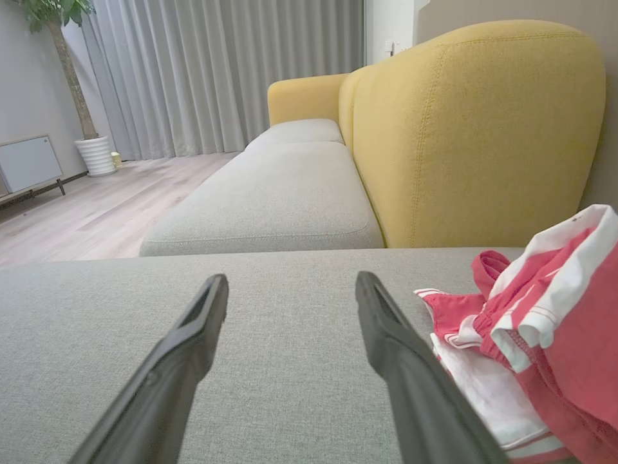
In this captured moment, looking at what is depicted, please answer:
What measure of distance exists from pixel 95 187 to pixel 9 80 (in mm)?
1044

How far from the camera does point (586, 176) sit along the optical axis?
21.44 inches

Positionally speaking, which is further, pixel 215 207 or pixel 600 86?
pixel 215 207

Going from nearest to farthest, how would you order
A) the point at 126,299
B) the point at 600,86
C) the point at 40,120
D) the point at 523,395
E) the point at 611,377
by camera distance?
the point at 611,377 < the point at 523,395 < the point at 126,299 < the point at 600,86 < the point at 40,120

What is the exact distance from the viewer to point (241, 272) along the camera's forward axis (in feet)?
1.458

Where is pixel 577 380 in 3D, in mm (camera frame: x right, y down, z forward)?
(161, 89, 187)

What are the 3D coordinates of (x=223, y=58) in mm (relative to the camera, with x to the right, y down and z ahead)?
(-926, -1853, 3479)

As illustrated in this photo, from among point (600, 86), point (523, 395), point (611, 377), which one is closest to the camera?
point (611, 377)

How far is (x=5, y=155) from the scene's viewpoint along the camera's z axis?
2035mm

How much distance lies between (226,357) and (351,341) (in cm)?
12.0

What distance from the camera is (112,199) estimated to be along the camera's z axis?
2317 millimetres

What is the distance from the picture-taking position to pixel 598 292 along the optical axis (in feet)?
0.682

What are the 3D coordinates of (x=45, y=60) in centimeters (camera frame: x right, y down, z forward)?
(-242.3, -158.4, 280.0)

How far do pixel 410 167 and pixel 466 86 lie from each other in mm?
142

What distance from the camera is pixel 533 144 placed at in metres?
0.519

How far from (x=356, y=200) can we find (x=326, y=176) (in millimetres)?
191

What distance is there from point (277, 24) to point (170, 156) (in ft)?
6.229

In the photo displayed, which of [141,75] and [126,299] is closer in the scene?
[126,299]

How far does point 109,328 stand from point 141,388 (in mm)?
345

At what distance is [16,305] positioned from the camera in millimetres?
401

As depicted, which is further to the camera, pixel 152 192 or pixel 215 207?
pixel 152 192

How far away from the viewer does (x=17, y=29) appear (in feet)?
8.295

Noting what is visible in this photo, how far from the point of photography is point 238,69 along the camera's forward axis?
3530 millimetres
